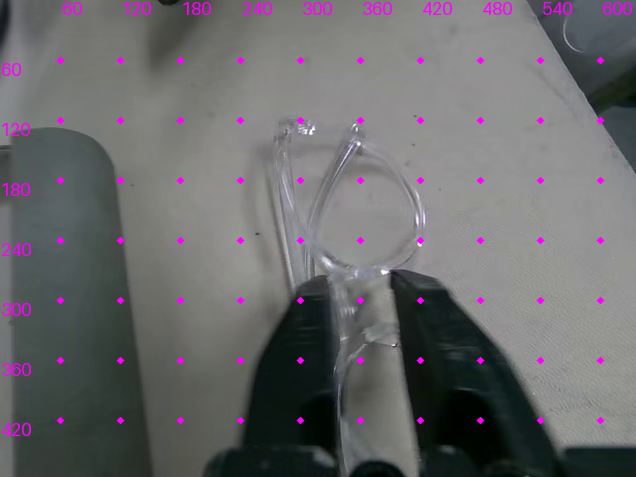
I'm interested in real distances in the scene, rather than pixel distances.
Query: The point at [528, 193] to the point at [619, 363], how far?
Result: 0.058 m.
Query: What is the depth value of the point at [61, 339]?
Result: 0.096 m.
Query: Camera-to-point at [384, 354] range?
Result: 0.112 m.
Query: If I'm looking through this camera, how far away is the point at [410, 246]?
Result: 0.128 m.
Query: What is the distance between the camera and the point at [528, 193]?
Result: 0.133 m.
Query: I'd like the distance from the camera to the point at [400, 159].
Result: 0.139 m.
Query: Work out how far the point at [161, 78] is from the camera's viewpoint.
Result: 0.155 m.
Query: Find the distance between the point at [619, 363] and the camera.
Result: 0.113 m.
